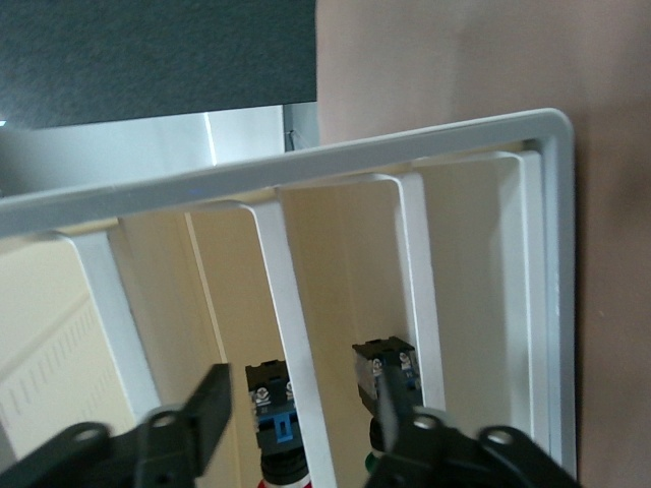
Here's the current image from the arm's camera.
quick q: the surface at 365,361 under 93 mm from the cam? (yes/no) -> no
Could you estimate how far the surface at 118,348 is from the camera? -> roughly 153 mm
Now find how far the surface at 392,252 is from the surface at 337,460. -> roughly 158 mm
